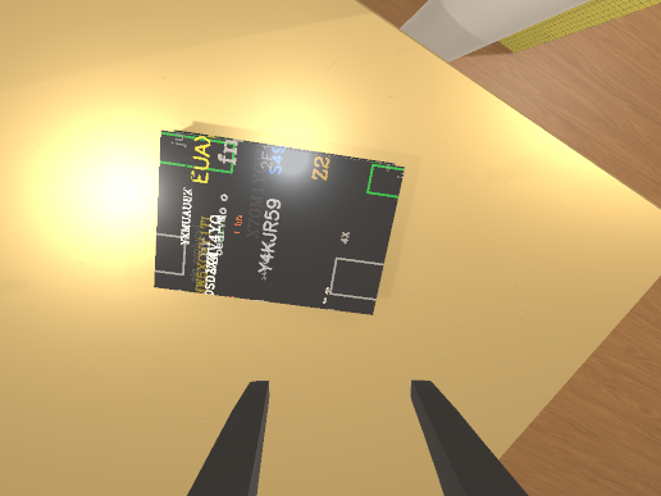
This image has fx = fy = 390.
<question>Determine whether the gripper is lined up with the book to a tolerance of 0.8 inches.
A) Yes B) No</question>
<answer>B</answer>
<question>how far ahead of the gripper tips is the book along its axis
A) 1.9 inches B) 3.9 inches C) 8.0 inches D) 0.9 inches</question>
<answer>C</answer>
<question>After going 5 inches forward, am I still short of the point at (182, 280)?
A) Yes B) No</question>
<answer>A</answer>
